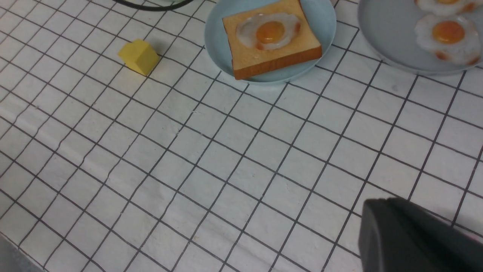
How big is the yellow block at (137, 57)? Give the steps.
Real span ≈ 4.7 cm
Edges: (128, 67), (150, 45)
Span in the image = √((150 − 128)² + (67 − 45)²) = 31 px
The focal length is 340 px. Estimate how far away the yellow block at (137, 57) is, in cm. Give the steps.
Distance from the camera = focal length × real span ÷ span in the image = 340 × 4.7 ÷ 31 = 51.5 cm
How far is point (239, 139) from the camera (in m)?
0.45
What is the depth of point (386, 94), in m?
0.44
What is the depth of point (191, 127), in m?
0.47
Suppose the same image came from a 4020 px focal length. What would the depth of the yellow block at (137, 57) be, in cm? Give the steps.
Distance from the camera = focal length × real span ÷ span in the image = 4020 × 4.7 ÷ 31 = 609.5 cm
